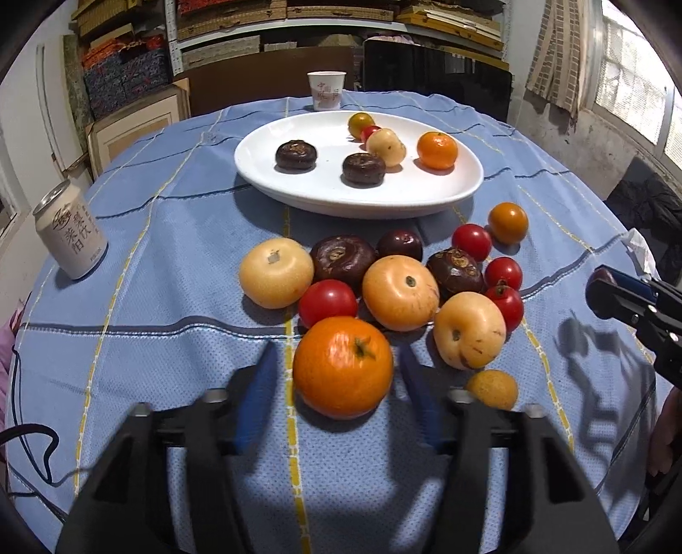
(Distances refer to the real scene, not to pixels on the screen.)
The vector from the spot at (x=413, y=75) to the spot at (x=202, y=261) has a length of 304.8cm.
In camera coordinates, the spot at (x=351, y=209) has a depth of 16.9cm.
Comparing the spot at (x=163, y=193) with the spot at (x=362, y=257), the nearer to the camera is the spot at (x=362, y=257).
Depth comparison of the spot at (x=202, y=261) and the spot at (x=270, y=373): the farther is the spot at (x=202, y=261).
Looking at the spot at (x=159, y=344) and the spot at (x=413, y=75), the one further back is the spot at (x=413, y=75).
